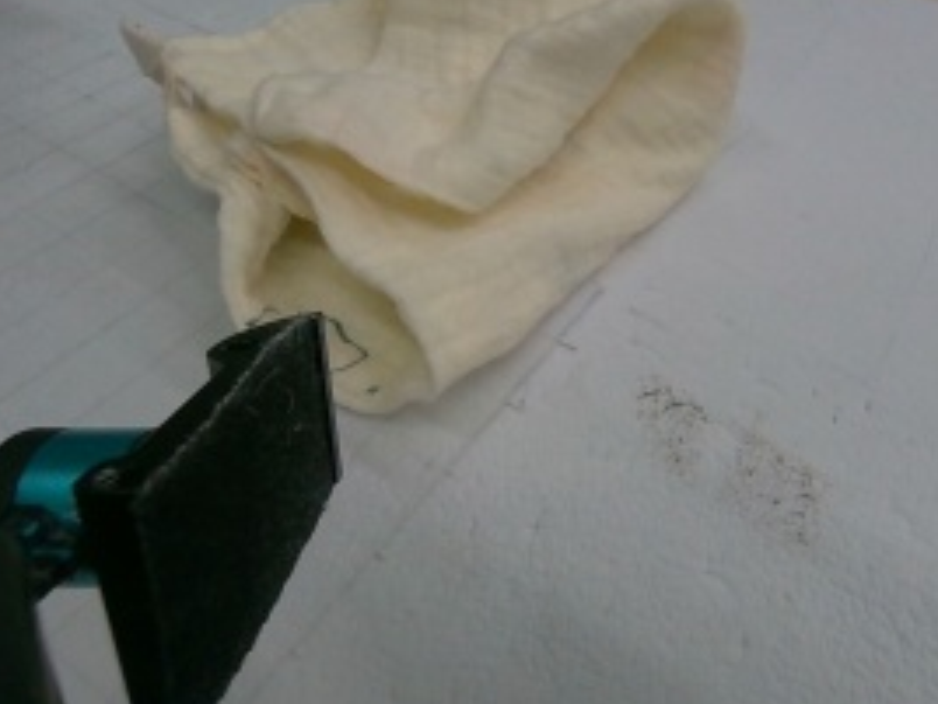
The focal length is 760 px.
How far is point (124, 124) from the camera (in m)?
0.26
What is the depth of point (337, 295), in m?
0.20
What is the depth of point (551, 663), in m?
0.15
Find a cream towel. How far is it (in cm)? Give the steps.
Position in the image: (414, 225)
Edge pixels: (223, 237), (741, 18)
Size in the image = sqrt((741 - 223)^2 + (237 - 18)^2) = 562 px
True size ≈ 16.0 cm
Depth = focal length * true size / size in the image = 760 * 16.0 / 562 = 21.6 cm
